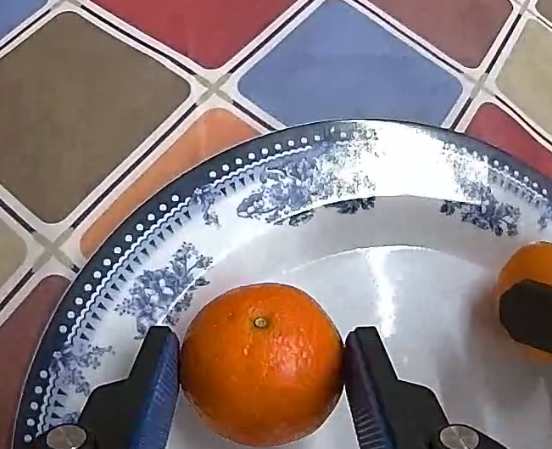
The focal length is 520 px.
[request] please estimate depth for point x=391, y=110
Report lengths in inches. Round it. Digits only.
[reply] 7
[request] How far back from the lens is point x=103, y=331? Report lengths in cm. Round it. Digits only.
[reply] 13
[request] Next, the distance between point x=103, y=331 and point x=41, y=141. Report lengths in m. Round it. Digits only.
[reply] 0.07
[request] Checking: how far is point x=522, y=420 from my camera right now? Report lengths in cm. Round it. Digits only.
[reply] 15
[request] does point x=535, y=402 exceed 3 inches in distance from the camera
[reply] yes
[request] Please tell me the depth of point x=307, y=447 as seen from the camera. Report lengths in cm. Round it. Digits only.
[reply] 14
